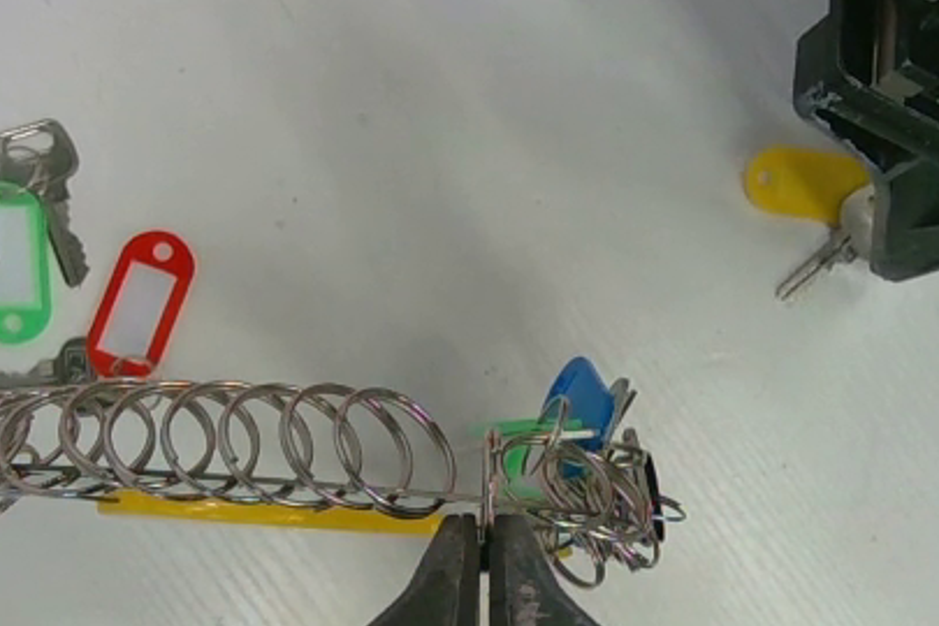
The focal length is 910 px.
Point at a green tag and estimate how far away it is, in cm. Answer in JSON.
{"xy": [8, 267], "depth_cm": 27.2}
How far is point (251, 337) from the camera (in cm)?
28.3
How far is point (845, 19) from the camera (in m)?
0.193
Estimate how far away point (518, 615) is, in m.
0.098
